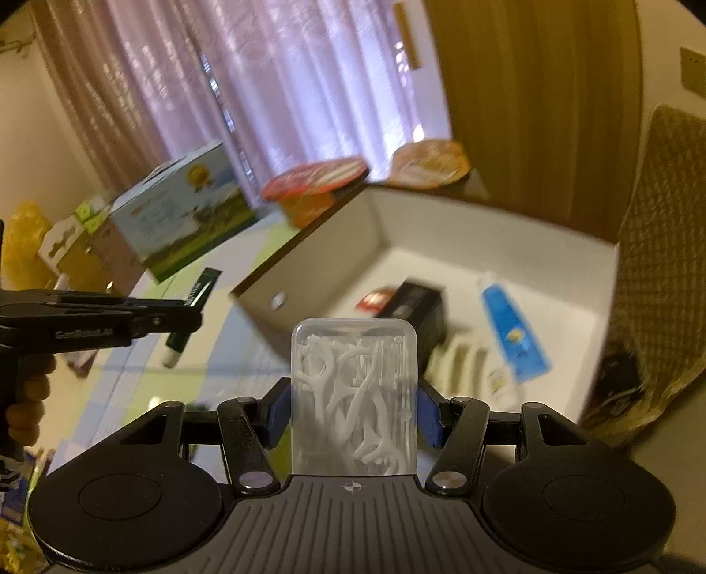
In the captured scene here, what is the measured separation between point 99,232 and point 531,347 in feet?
4.800

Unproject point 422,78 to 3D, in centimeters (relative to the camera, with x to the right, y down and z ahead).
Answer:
(21.0, -68.4, 80.9)

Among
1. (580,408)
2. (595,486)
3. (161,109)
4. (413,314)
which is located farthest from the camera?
(161,109)

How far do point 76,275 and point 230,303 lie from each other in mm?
1080

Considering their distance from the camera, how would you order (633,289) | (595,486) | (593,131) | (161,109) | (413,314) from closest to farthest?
(595,486) → (413,314) → (593,131) → (633,289) → (161,109)

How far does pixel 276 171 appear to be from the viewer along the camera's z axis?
1476mm

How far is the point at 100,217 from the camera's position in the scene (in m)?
1.162

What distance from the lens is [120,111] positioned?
1.182 meters

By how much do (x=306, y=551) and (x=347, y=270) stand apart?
0.443m

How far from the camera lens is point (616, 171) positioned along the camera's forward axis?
571 millimetres

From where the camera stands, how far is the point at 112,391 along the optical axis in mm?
462

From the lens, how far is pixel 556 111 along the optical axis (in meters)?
0.506

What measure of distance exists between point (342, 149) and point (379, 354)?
144.5 centimetres

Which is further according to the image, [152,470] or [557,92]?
[557,92]

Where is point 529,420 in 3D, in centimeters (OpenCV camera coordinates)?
(4.8, 3.1, 7.7)

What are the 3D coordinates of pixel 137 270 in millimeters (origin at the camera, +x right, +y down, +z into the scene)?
(-966, -157, 1255)

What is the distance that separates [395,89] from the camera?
1.154 metres

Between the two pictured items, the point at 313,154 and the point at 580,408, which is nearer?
the point at 580,408

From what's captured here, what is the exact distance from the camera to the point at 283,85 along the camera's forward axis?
1195mm

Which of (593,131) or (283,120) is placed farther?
(283,120)

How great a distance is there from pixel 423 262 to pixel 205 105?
1.377 m

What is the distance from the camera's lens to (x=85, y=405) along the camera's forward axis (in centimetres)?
45.3

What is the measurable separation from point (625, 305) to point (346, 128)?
4.128ft
